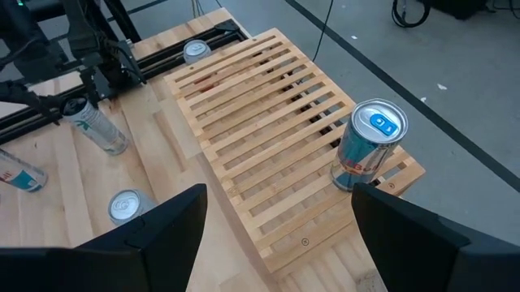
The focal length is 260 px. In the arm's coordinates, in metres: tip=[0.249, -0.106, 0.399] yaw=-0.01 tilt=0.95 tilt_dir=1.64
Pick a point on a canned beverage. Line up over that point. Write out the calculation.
Canned beverage: pixel (376, 129)
Spot straight below the gripper: (287, 291)
Error right in the picture ~ 0.091 m
Error up in the picture ~ 0.108 m
Picture right, in the arm's axes = (cos(yaw), sin(yaw)) = (cos(-0.01), sin(-0.01)) = (1.000, -0.010)
Picture up, in the arm's axes = (-sin(yaw), cos(yaw)) = (0.010, 1.000)
Move = error right * picture right + error up * picture up = 0.091 * (1.000, -0.010) + 0.108 * (0.010, 1.000) = (0.092, 0.107) m
Goal = tip + move = (0.249, -0.106) + (0.092, 0.107) = (0.341, 0.001) m
Distance to move = sqrt(0.092**2 + 0.107**2) = 0.141 m
Lined up before moving (within 0.02 m)? 0.141 >= 0.02, so no
